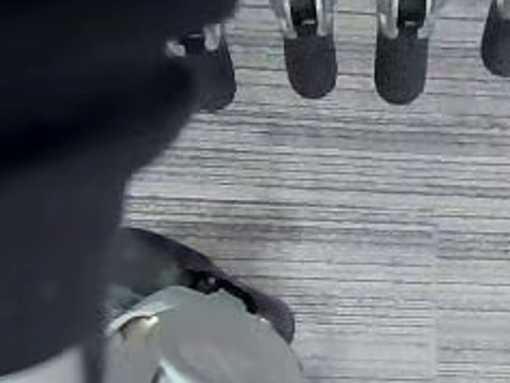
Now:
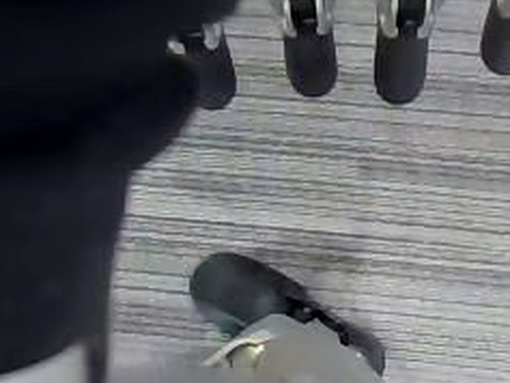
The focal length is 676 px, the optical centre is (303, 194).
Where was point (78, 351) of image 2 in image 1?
on the gripper
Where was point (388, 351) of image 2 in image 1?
[297, 316]
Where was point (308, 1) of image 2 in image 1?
on the gripper
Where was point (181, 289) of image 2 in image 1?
hidden
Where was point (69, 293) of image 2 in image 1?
on the gripper
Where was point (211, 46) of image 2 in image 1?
on the gripper
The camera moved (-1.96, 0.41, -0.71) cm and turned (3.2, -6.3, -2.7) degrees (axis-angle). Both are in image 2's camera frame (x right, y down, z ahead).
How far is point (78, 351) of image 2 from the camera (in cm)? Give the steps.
In image 1: it moves with the camera, so can't triangulate
Depth by eye ≈ 10.7 cm
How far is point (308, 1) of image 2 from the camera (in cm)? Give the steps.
In image 1: it moves with the camera, so can't triangulate
Depth by eye ≈ 18.4 cm
